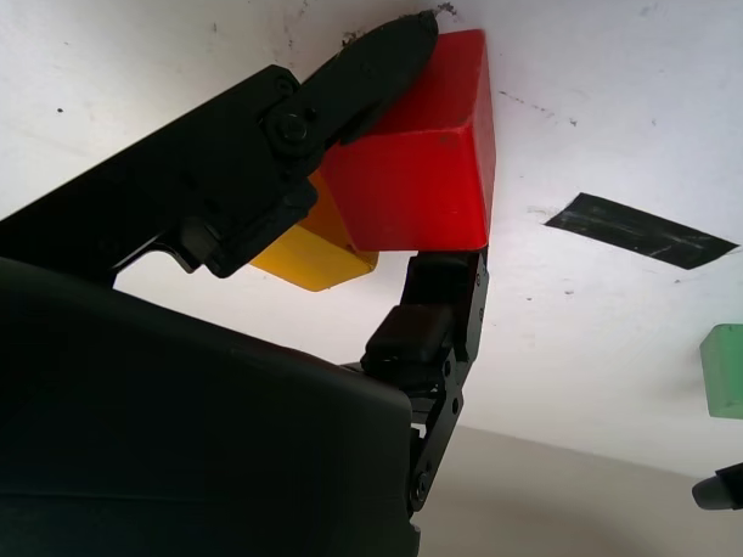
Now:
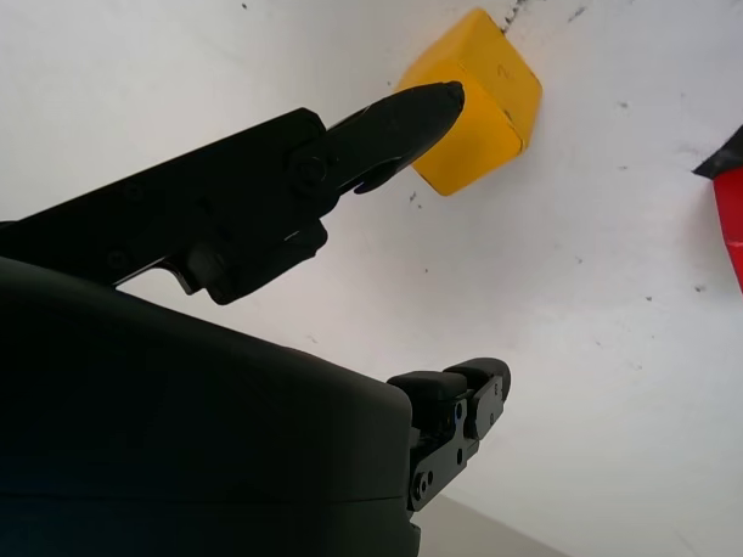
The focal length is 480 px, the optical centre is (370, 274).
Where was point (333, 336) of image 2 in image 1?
[261, 330]
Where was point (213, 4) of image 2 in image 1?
[20, 107]
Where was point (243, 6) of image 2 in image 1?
[59, 111]
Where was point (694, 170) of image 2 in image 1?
[545, 223]
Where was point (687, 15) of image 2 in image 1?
[511, 122]
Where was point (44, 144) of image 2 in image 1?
out of view
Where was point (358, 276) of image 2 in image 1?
[267, 294]
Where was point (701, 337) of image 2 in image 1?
[577, 318]
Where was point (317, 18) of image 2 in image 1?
[143, 121]
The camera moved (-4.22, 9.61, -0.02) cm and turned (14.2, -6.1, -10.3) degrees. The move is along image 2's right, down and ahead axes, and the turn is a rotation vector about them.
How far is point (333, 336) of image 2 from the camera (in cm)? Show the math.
Same point in image 1: (261, 330)
Lens distortion: small
With the camera's turn undone = (261, 330) rotated by (-14.2, 6.1, 10.3) degrees = (290, 437)
Parallax in y = 437 − 336 = 101 px
Pixels from centre = 437 − 274 = 163 px
Depth = (focal length × move down − pixels from centre × move ahead) / parallax = (480 × 9.61 − 163 × (-0.02)) / 101 = (4612.8 − (-3.26)) / 101 = 4616.06 / 101 = 45.7 cm
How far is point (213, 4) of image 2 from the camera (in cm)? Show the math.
Same point in image 1: (20, 107)
Lens distortion: small
With the camera's turn undone = (20, 107) rotated by (-14.2, 6.1, 10.3) degrees = (132, 190)
Parallax in y = 190 − 4 = 186 px
Pixels from centre = 190 − 274 = -84 px
Depth = (focal length × move down − pixels from centre × move ahead) / parallax = (480 × 9.61 − (-84) × (-0.02)) / 186 = (4612.8 − 1.68) / 186 = 4611.12 / 186 = 24.8 cm
